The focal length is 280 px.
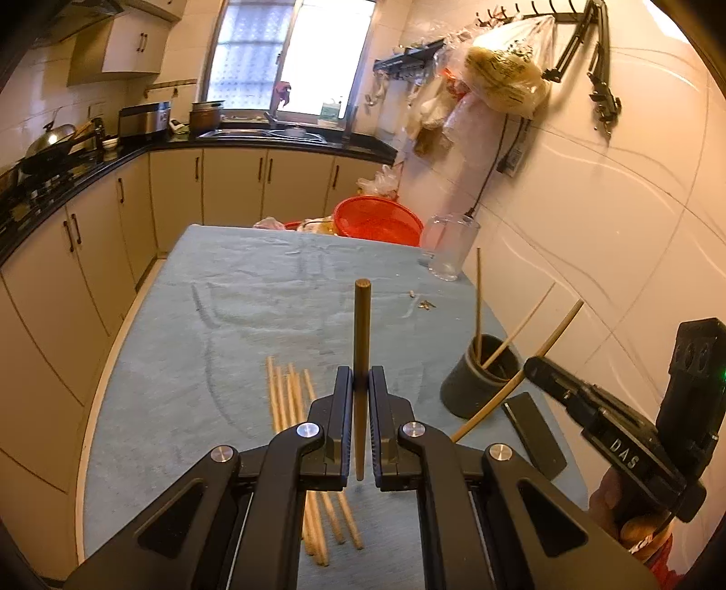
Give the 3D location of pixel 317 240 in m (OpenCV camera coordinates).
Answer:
(-0.100, -0.144, 0.639)

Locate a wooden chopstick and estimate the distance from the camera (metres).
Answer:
[362,336], 0.106 metres

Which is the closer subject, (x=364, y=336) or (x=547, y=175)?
(x=364, y=336)

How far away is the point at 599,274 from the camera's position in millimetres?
412

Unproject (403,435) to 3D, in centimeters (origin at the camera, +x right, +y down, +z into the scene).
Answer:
(1.3, 3.9, 7.5)

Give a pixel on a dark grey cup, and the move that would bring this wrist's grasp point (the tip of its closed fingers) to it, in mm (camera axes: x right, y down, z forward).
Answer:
[477,386], offset (147, 71, 187)

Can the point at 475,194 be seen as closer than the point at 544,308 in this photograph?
No

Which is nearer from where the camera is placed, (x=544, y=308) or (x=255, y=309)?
(x=255, y=309)

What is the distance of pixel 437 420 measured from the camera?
34.8cm

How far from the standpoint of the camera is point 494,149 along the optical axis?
0.671 metres

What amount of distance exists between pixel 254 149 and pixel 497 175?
3.927ft

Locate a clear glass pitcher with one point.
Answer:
(449, 245)

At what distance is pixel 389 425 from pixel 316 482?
2.9 cm

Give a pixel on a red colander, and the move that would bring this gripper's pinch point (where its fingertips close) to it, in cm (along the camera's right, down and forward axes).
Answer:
(377, 220), offset (7.0, -37.1, 98.8)

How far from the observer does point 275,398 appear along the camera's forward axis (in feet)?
1.039

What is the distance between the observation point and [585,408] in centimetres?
11.1

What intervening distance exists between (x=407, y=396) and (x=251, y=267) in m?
0.365

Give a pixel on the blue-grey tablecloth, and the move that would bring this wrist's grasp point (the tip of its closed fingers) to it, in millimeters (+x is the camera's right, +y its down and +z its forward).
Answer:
(227, 327), offset (-197, 3, 251)

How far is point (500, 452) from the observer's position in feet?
0.207

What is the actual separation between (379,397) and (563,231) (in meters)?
0.642

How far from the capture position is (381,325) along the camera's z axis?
1.547ft

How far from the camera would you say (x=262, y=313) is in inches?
16.67
